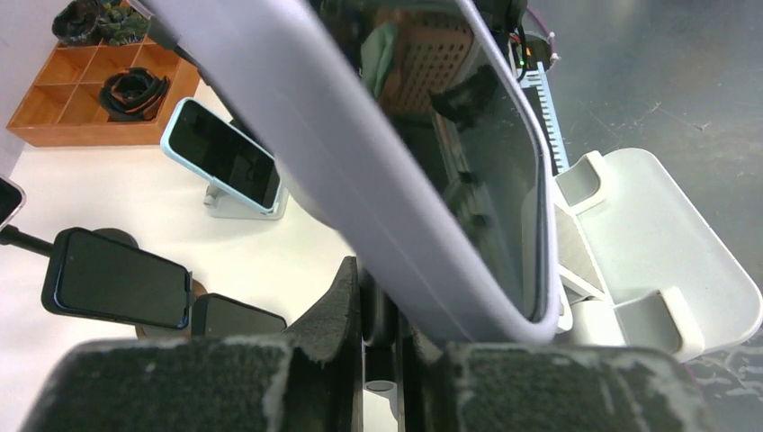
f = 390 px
To look directly at the small grey stand seen at <223, 206>, should a person sharing the camera's viewpoint turn left or right?
left
Measuring sideways from the dark phone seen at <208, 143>, which edge of the frame, right or left, could a ruler reach only in the longest distance?
right
